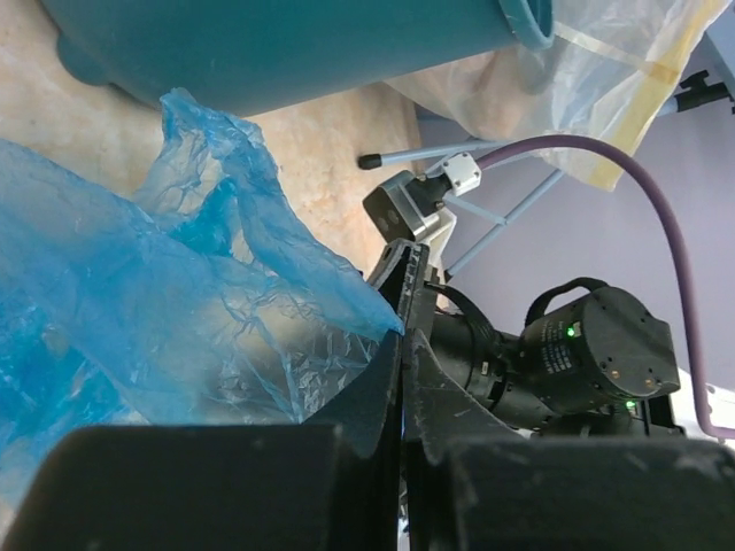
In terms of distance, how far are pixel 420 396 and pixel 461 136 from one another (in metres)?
0.773

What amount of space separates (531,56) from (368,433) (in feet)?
1.573

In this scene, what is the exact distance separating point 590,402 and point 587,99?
34.9cm

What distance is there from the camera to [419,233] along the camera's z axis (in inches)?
11.65

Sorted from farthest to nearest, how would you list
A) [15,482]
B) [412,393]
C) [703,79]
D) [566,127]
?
[703,79]
[566,127]
[15,482]
[412,393]

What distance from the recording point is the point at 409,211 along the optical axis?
0.970ft

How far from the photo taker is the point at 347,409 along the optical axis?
8.8 centimetres

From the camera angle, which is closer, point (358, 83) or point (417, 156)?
point (358, 83)

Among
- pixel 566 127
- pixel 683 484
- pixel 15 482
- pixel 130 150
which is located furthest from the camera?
pixel 566 127

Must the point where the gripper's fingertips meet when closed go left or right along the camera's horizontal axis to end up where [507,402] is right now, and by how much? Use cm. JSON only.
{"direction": "right", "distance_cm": 6.9}

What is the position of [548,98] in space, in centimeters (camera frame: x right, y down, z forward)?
(18.1, -17.8, 48.3)

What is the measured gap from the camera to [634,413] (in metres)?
0.286

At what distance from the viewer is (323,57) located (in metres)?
0.272

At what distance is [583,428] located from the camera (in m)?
0.276

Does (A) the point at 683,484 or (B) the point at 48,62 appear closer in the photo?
(A) the point at 683,484

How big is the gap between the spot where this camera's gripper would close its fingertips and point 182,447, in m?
0.117

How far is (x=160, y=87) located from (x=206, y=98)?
27mm

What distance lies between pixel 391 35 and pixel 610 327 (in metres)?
0.181

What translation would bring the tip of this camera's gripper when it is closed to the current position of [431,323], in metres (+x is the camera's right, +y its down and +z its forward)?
(0.023, 0.006, 0.116)

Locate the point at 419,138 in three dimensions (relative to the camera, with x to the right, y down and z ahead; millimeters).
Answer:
(88, -227, 818)

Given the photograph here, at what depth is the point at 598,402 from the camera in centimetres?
24.1

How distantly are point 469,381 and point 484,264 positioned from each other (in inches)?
23.33

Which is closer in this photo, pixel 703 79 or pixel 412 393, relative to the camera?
pixel 412 393

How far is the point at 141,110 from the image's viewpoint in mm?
369

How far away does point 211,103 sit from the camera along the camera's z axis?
331 mm

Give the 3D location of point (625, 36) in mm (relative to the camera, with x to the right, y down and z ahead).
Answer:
(237, -220, 436)

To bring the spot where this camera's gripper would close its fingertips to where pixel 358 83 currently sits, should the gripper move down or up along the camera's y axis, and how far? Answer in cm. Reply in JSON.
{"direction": "up", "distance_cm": 13.8}
